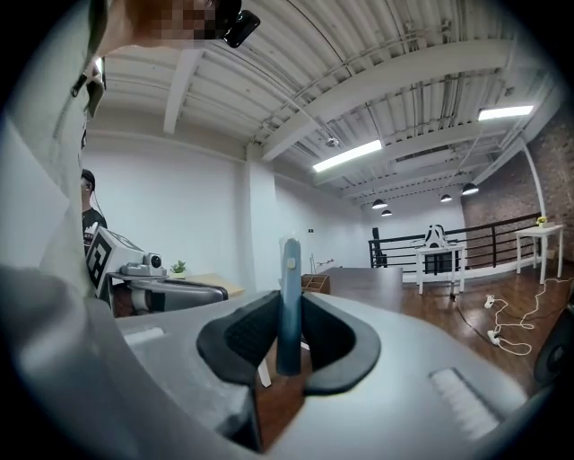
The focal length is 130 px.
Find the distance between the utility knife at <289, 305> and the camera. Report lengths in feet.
0.3
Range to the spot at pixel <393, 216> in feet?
13.6
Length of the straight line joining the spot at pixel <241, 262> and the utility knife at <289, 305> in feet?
6.2
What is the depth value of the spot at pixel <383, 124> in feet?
5.2
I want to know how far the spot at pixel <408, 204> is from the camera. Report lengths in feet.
12.2
